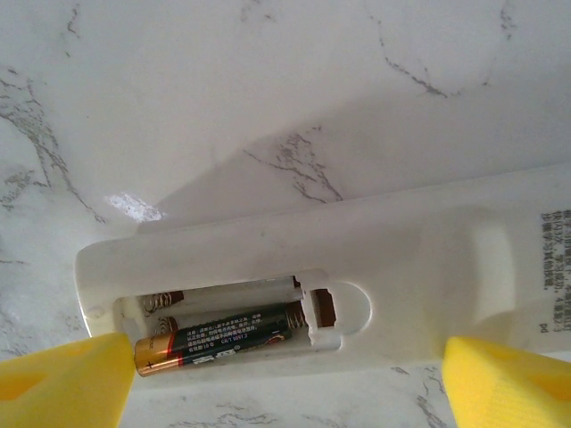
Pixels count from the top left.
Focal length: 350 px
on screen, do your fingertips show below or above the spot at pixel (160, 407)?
Above.
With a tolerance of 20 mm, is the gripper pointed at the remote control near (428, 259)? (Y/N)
N.
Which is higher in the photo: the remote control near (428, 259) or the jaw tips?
The remote control near (428, 259).
